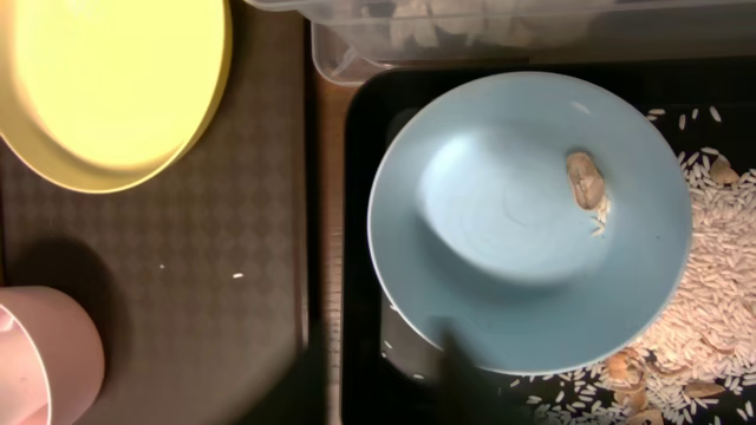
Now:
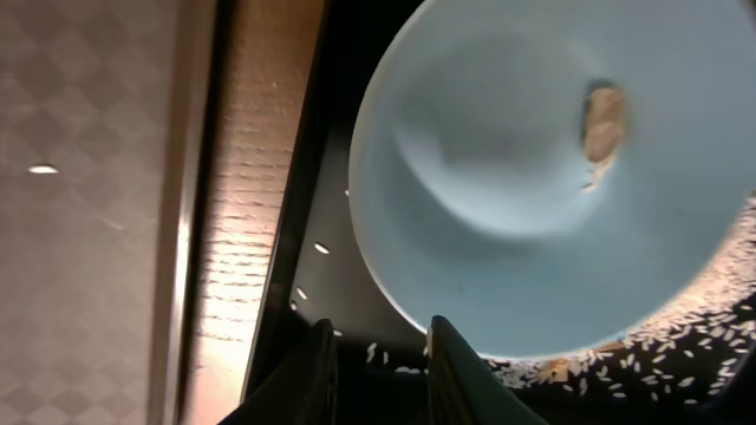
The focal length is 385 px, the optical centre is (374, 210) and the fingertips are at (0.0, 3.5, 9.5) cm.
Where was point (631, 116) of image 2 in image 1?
[606, 169]
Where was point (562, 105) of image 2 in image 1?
[550, 171]
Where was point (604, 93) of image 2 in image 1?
[576, 156]
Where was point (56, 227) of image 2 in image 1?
[245, 308]
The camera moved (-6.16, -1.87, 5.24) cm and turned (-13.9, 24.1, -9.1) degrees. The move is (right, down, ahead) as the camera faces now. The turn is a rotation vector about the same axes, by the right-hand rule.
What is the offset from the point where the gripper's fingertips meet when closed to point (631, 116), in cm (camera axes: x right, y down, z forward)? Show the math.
Same point in image 1: (606, 169)
Lens distortion: small
Without the rotation = (606, 169) rotated by (13.9, -24.1, 9.1) degrees = (436, 105)
Disparity in x = 436 - 631 = -195 px
Pixels from centre = 436 - 374 = 62 px
Depth = (focal length * move right - pixels from centre * move ahead) / disparity = (385 * (-6.16) - 62 * 5.24) / (-195) = (-2371.6 - 324.88) / (-195) = -2696.48 / (-195) = 13.8 cm
Right of the camera = (x - centre x) * depth / focal length = (631 - 374) * 13.8 / 385 = 9.2 cm
Down from the camera = (y - centre y) * depth / focal length = (116 - 210) * 13.8 / 385 = -3.4 cm
Offset = (right, down, depth) - fingertips = (9.2, -3.4, 13.8) - (0.0, 3.5, 9.5) = (9.2, -6.9, 4.3) cm
Between the fingers? no
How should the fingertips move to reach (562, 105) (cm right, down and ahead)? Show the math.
Same point in image 1: (550, 171)
Lens distortion: small
Without the rotation = (550, 171) rotated by (13.9, -24.1, 9.1) degrees = (392, 95)
Disparity in x = 392 - 562 = -170 px
Pixels from centre = 392 - 374 = 18 px
Depth = (focal length * move right - pixels from centre * move ahead) / disparity = (385 * (-6.16) - 18 * 5.24) / (-170) = (-2371.6 - 94.32) / (-170) = -2465.92 / (-170) = 14.5 cm
Right of the camera = (x - centre x) * depth / focal length = (562 - 374) * 14.5 / 385 = 7.1 cm
Down from the camera = (y - centre y) * depth / focal length = (105 - 210) * 14.5 / 385 = -4.0 cm
Offset = (right, down, depth) - fingertips = (7.1, -4.0, 14.5) - (0.0, 3.5, 9.5) = (7.1, -7.5, 5.0) cm
Between the fingers? no
